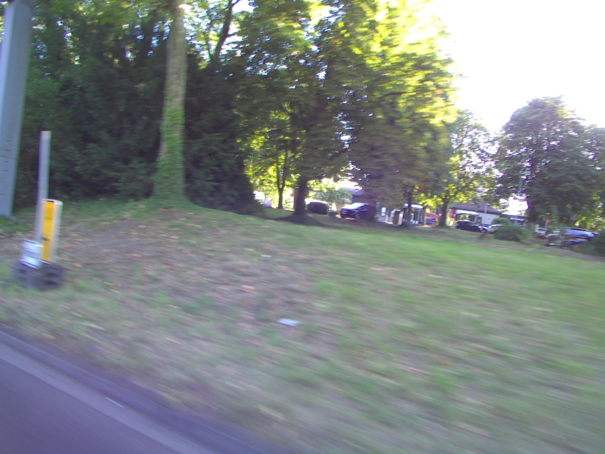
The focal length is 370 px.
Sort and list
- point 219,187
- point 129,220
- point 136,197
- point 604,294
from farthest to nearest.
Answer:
1. point 219,187
2. point 136,197
3. point 129,220
4. point 604,294

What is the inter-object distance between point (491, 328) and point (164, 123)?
9.07 metres

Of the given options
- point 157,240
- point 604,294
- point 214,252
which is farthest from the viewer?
point 157,240

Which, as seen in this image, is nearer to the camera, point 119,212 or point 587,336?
point 587,336

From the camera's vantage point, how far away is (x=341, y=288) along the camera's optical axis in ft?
18.5

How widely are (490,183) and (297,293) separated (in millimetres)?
44197

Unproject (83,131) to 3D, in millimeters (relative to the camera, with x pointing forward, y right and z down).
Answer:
(12911, -7409, -3094)

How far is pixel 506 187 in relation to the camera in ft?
125

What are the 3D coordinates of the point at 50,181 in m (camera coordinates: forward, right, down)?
(12.67, -8.37, -1.45)

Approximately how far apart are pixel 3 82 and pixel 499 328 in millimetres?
11409

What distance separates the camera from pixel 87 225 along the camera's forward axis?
9.46 metres

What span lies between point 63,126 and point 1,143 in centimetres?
269

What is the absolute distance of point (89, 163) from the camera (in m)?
11.3

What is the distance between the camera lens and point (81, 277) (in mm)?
6108

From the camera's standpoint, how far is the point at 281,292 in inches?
224

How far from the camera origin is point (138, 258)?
7.37 meters

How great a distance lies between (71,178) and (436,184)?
23.8 meters

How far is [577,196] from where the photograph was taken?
3528cm

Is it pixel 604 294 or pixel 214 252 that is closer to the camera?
pixel 604 294

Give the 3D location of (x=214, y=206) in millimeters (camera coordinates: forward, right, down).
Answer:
(13014, -3038, -663)

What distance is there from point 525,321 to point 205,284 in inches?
177

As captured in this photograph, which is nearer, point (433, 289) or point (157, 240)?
point (433, 289)

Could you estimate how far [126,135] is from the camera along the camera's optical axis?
11.7 meters
